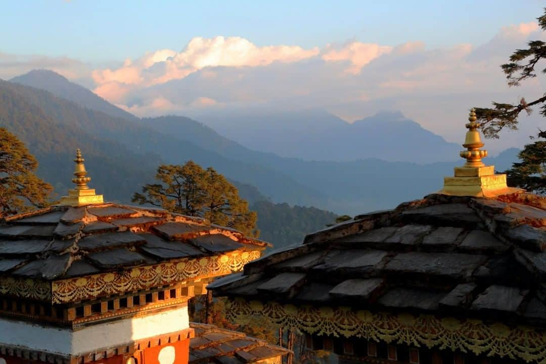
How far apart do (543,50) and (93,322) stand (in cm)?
1139

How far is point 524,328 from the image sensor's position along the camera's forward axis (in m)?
3.47

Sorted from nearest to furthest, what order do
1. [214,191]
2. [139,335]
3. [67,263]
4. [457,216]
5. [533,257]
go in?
1. [533,257]
2. [457,216]
3. [67,263]
4. [139,335]
5. [214,191]

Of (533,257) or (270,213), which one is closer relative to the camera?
(533,257)

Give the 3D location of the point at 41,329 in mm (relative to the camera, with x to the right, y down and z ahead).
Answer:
(-2754, 1755, 7094)

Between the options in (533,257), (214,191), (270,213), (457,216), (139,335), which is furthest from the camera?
(270,213)

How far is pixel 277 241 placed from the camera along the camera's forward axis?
203 ft

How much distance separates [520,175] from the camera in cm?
1347

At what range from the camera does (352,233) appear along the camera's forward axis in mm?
4781

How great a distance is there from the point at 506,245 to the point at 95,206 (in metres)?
5.58

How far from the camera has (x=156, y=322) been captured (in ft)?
25.3

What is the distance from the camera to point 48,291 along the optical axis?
626 cm

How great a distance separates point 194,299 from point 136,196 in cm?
516

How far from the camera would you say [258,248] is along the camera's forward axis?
28.3 ft

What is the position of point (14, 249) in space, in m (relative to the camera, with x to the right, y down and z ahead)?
(-3.04, 0.79, 7.00)

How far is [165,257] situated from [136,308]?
815 millimetres

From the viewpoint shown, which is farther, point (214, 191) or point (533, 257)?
point (214, 191)

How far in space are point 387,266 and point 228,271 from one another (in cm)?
429

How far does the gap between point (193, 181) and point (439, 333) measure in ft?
73.9

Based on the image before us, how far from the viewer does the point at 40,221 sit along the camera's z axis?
7.64 metres

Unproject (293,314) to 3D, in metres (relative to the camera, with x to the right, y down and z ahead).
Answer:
(0.15, 0.96, 4.30)

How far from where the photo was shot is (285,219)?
66.4 meters
